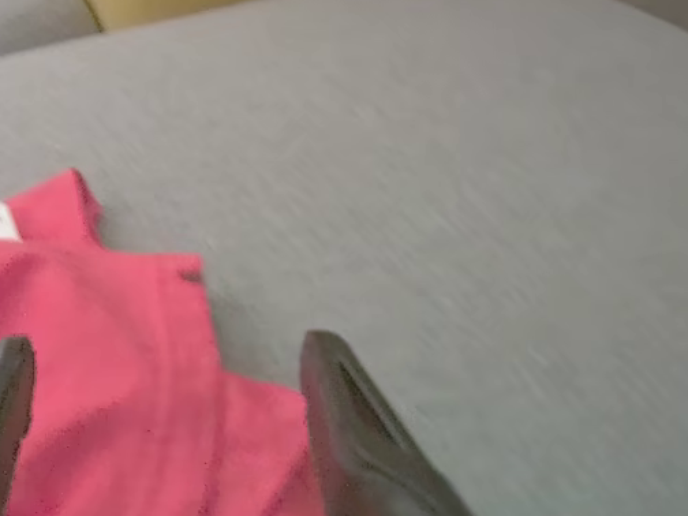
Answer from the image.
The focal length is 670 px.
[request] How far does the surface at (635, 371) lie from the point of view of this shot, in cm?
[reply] 22.7
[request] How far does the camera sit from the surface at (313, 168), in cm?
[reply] 28.8
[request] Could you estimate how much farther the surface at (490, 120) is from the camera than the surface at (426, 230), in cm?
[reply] 6.1
